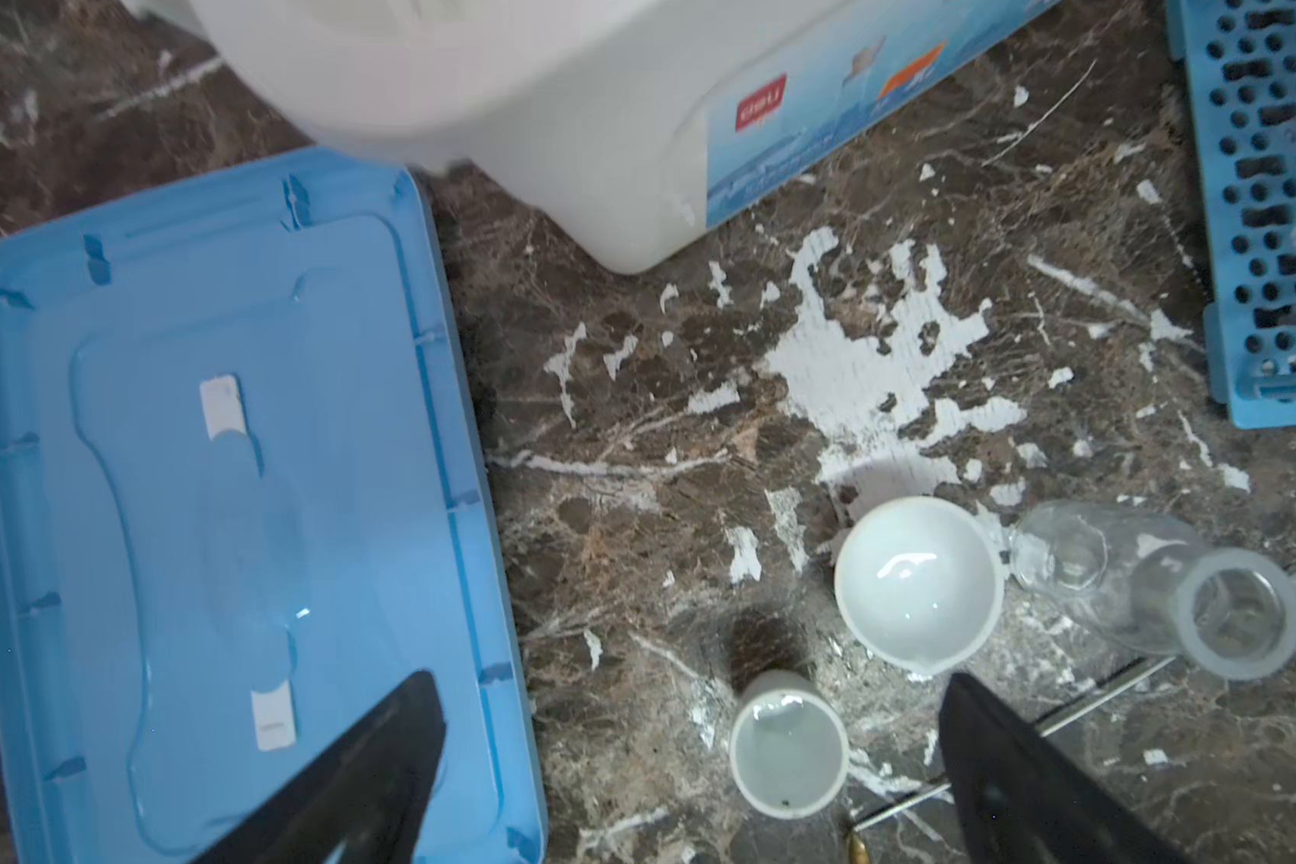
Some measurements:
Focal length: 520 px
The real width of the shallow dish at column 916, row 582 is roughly 7 cm.
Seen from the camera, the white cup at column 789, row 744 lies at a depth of 21 cm.
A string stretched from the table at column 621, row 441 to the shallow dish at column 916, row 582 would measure 14 cm.
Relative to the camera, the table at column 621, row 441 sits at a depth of 24 cm.
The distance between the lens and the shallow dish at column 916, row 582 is 21 cm.
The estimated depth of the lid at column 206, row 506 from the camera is 25 cm.
